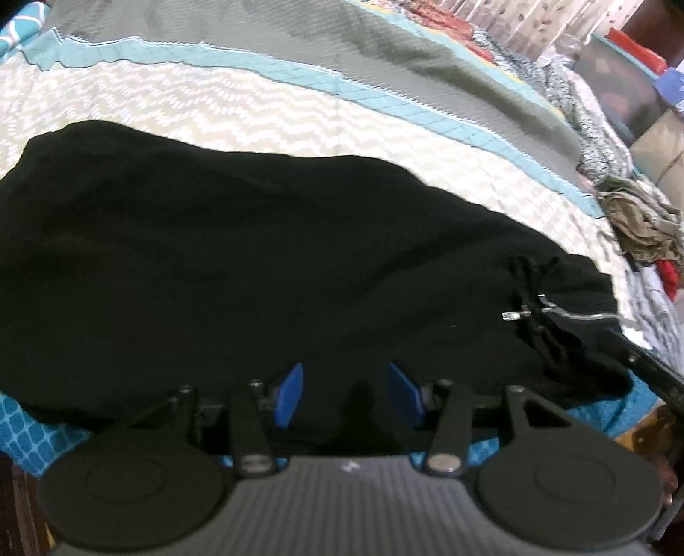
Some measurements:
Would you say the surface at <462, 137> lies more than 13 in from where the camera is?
Yes.
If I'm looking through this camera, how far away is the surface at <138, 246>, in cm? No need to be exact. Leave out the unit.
16
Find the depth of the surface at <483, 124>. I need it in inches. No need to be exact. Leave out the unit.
20
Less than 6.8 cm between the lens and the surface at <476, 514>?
Yes.
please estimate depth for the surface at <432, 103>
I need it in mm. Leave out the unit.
472
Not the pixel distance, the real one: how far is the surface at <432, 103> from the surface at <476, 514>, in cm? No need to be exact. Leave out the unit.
58
